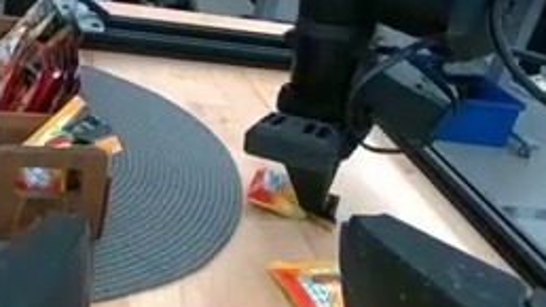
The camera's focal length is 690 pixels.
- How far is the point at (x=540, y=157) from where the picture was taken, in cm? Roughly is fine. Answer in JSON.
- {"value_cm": 282}
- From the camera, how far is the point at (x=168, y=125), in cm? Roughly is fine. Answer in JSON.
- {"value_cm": 60}
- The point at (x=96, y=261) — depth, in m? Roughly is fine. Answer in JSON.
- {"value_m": 0.42}
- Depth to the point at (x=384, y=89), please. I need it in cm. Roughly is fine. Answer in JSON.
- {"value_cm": 47}
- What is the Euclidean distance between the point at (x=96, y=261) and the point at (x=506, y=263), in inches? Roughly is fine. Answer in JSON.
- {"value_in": 12}
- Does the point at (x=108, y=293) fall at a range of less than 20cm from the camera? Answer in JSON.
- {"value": false}
